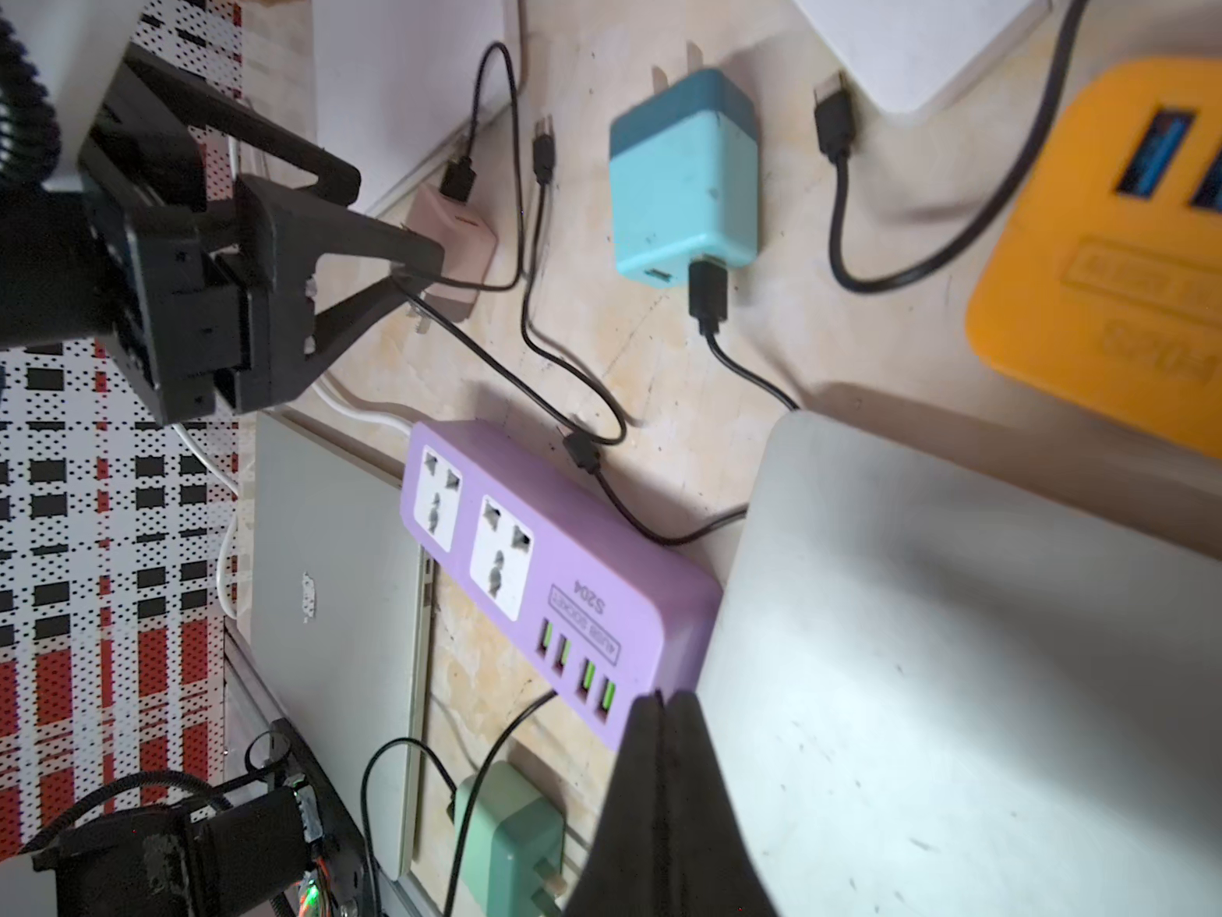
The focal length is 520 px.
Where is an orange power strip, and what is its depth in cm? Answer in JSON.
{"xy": [1203, 290], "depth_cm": 8.0}
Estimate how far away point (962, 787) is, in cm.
11.6
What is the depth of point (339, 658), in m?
0.35
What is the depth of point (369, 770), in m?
0.32
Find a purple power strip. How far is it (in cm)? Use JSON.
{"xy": [553, 579], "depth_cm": 17.6}
